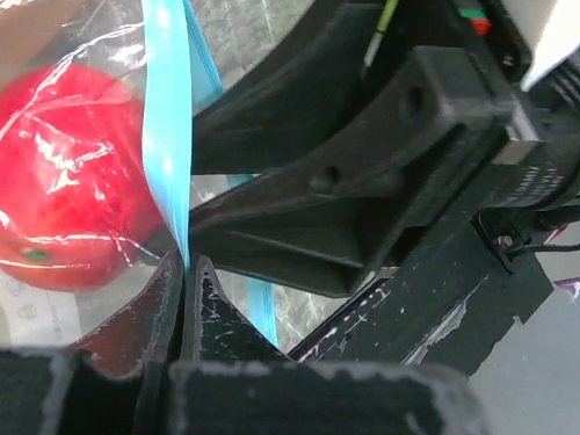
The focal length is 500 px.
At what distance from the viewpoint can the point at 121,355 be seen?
0.074 metres

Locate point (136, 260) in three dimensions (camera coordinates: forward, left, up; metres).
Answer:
(0.169, 0.053, -0.015)

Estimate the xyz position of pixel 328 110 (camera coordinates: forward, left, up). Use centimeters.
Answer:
(19.0, -1.4, 4.0)

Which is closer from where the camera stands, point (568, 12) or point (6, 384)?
point (6, 384)

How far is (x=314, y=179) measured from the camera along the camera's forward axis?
0.481 ft

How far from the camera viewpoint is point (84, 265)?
0.529 feet

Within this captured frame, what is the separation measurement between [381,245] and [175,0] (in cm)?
10.0

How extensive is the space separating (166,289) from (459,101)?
7.7 centimetres

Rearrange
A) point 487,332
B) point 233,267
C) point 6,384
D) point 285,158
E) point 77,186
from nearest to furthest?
point 6,384 → point 77,186 → point 233,267 → point 285,158 → point 487,332

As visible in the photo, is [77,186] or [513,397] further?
[513,397]

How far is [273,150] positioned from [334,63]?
45mm

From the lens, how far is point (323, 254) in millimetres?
175

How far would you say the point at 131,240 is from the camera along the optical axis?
163 millimetres

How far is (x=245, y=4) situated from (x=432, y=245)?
0.342 meters

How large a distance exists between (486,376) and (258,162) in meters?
0.370

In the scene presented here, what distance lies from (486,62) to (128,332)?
0.338 feet

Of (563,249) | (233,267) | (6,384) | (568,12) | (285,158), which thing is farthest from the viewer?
(563,249)

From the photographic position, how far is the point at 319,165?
14.6 centimetres

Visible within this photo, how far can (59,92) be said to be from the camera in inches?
6.09

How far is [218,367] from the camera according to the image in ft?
0.111

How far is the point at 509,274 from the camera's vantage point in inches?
20.73

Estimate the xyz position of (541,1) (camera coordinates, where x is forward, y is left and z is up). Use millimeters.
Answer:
(125, -58, 51)

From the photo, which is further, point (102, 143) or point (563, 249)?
point (563, 249)
